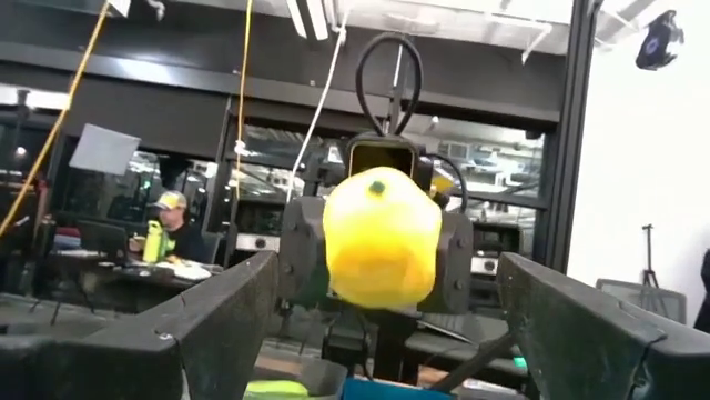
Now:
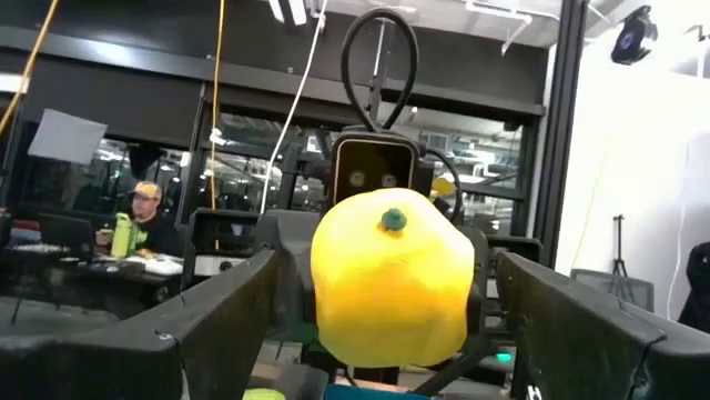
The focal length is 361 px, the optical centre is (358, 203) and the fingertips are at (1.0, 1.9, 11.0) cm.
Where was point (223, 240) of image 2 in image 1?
[262, 227]
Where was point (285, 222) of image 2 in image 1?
[307, 205]
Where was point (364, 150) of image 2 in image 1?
[375, 153]
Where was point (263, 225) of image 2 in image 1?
[290, 208]
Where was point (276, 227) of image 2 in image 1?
[300, 208]
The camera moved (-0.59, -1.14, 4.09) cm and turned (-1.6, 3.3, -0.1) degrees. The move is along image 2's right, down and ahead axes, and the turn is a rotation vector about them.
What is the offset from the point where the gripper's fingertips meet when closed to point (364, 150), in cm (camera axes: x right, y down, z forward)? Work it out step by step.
Same point in image 1: (375, 153)
Lens distortion: small
Corrected for the turn = (375, 153) rotated by (1.6, -3.3, 0.1) degrees = (354, 143)
Parallax in x = 354 − 364 = -10 px
Pixels from centre = 354 − 358 = -4 px
Depth = (focal length × move right − pixels from centre × move ahead) / parallax = (361 × (-0.59) − (-4) × 4.09) / (-10) = (-212.99 − (-16.36)) / (-10) = -196.63 / (-10) = 19.7 cm
Right of the camera = (x − centre x) × depth / focal length = (364 − 358) × 19.7 / 361 = 0.3 cm
Down from the camera = (y − centre y) × depth / focal length = (150 − 203) × 19.7 / 361 = -2.9 cm
From the fingertips = (right, down, depth) − fingertips = (0.3, -2.9, 19.7) − (1.0, 1.9, 11.0) = (-0.7, -4.8, 8.7) cm
Would closing now pinch that exact spot? no
